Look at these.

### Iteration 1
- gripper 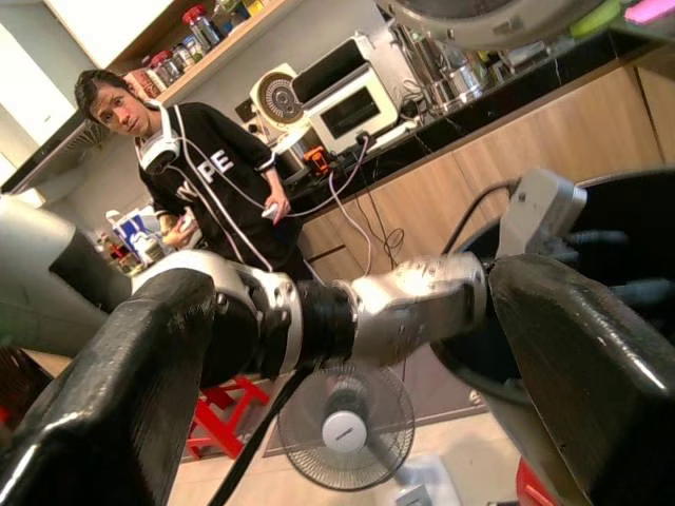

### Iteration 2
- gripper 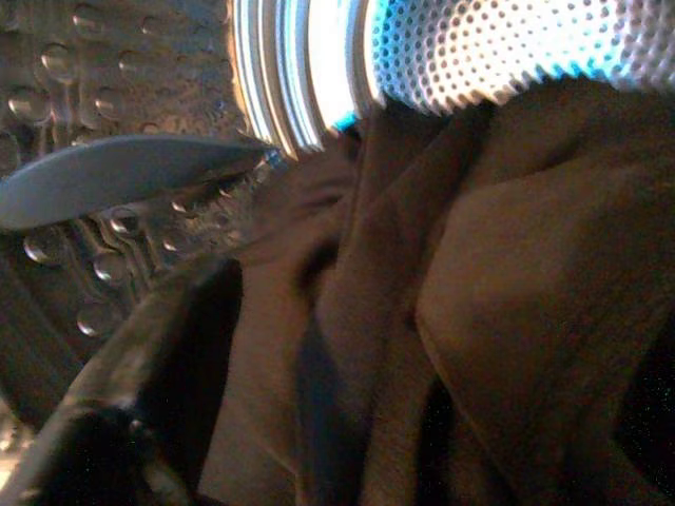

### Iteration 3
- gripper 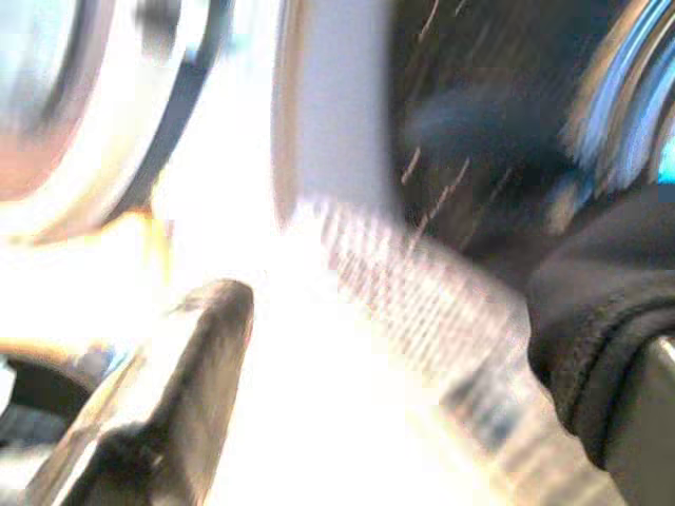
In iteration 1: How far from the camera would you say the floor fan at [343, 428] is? Its depth is about 87.3 cm.
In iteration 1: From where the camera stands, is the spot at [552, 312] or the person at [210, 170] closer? That would be the spot at [552, 312].
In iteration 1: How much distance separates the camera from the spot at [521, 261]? About 9.4 cm.
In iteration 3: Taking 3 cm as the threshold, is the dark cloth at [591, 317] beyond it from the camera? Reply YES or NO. YES
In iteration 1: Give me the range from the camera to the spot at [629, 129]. Estimated at 94.0 cm.
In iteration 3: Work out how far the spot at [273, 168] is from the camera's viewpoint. Its depth is about 21.8 cm.
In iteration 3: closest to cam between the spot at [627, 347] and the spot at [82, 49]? The spot at [627, 347] sits closer.
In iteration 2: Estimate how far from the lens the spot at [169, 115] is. Its depth is about 38.8 cm.
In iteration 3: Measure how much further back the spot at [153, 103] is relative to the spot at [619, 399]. My estimate is 15.0 cm.
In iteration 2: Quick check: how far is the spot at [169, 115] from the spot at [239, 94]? 10.5 cm or so.
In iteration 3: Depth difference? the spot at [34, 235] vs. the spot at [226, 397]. The spot at [34, 235] is farther by 17.7 cm.
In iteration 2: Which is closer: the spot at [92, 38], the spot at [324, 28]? I'd say the spot at [92, 38].
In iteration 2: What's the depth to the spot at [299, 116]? Depth: 49.3 cm.
